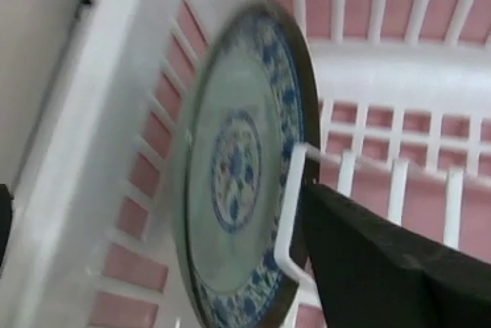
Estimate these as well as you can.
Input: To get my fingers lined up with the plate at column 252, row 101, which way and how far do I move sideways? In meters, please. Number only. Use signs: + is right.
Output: 0.041
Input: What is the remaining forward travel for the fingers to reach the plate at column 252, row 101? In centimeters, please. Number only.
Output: 7.4
